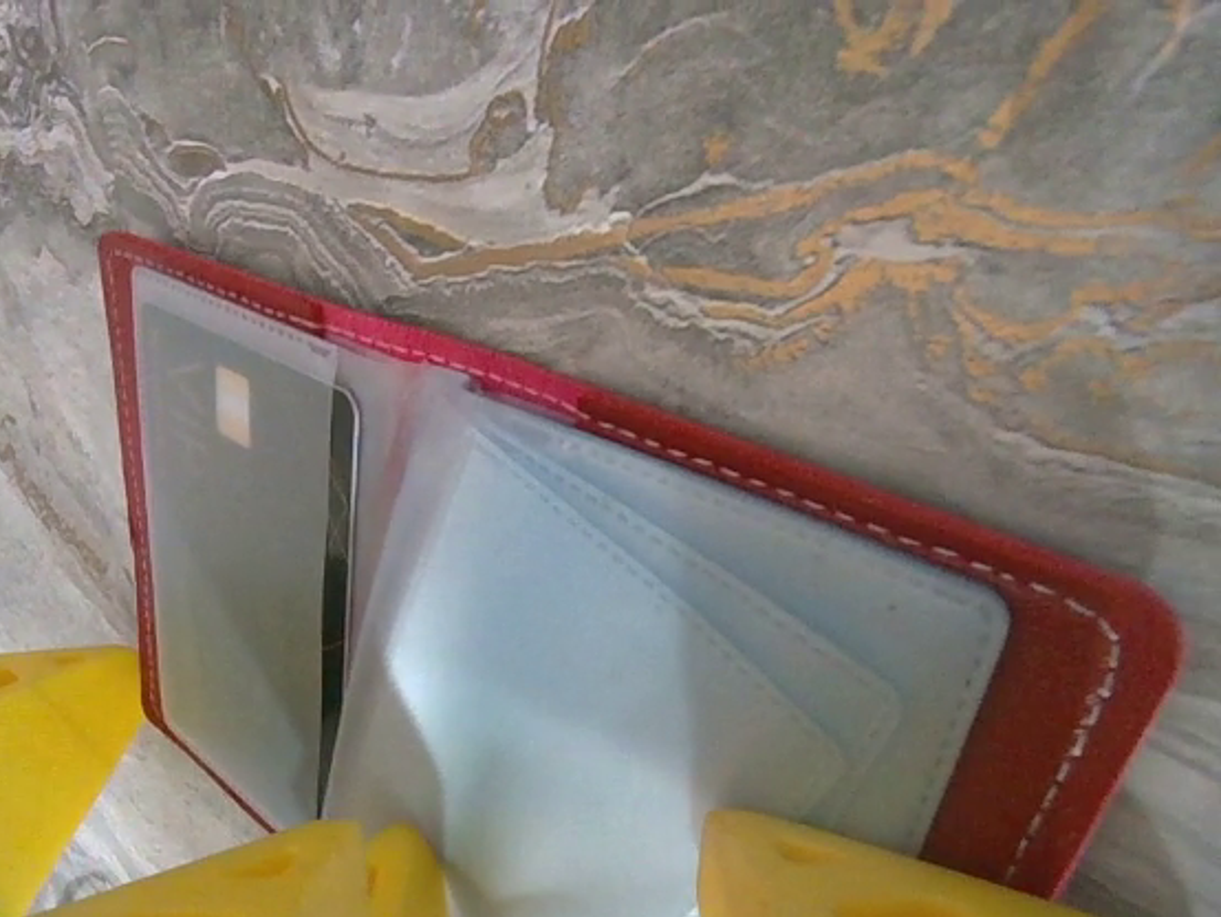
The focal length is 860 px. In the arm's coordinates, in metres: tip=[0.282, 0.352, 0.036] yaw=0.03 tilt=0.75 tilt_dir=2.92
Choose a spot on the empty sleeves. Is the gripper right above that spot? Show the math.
Empty sleeves: pixel (591, 706)
Spot straight below the gripper: (614, 799)
Error right in the picture ~ -0.004 m
Error up in the picture ~ 0.012 m
Picture right, in the arm's axes = (cos(yaw), sin(yaw)) = (cos(0.03), sin(0.03)) = (1.000, 0.030)
Picture up, in the arm's axes = (-sin(yaw), cos(yaw)) = (-0.030, 1.000)
Move = error right * picture right + error up * picture up = -0.004 * (1.000, 0.030) + 0.012 * (-0.030, 1.000) = (-0.004, 0.012) m
Target = tip + move = (0.282, 0.352) + (-0.004, 0.012) = (0.278, 0.364) m
Length of the move = sqrt((-0.004)**2 + 0.012**2) = 0.013 m
Lined up (within 0.02 m)? 0.013 < 0.02, so yes
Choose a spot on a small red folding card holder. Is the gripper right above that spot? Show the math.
Small red folding card holder: pixel (1054, 706)
Spot straight below the gripper: (614, 799)
Error right in the picture ~ 0.043 m
Error up in the picture ~ 0.025 m
Picture right, in the arm's axes = (cos(yaw), sin(yaw)) = (cos(0.03), sin(0.03)) = (1.000, 0.030)
Picture up, in the arm's axes = (-sin(yaw), cos(yaw)) = (-0.030, 1.000)
Move = error right * picture right + error up * picture up = 0.043 * (1.000, 0.030) + 0.025 * (-0.030, 1.000) = (0.042, 0.026) m
Target = tip + move = (0.282, 0.352) + (0.042, 0.026) = (0.324, 0.378) m
Length of the move = sqrt(0.042**2 + 0.026**2) = 0.049 m
Lined up (within 0.02 m)? 0.049 >= 0.02, so no
